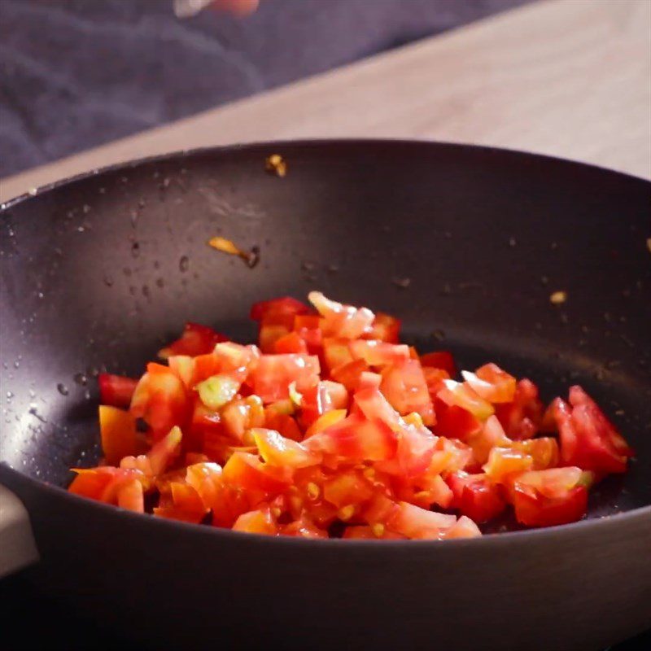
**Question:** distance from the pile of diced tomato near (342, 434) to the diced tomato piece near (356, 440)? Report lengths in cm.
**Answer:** Approximately 0.4 centimetres

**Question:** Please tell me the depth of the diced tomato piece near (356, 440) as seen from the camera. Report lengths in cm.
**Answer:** Approximately 43.2 centimetres

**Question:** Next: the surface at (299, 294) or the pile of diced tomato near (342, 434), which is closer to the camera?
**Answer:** The pile of diced tomato near (342, 434)

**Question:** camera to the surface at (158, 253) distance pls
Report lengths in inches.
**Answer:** Approximately 20.7 inches

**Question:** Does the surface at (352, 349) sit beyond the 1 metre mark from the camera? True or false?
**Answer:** False

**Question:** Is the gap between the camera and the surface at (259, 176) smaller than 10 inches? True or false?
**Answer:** False

